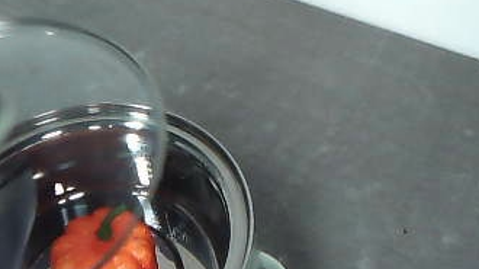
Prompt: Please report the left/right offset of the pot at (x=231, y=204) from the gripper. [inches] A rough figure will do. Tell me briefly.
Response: 1 in left or so.

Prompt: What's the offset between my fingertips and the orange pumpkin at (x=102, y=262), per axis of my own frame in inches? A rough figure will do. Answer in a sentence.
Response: It's 4 in left, 9 in down and 10 in forward.

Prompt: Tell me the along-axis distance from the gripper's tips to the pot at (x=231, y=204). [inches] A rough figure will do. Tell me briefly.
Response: Still 12 in.

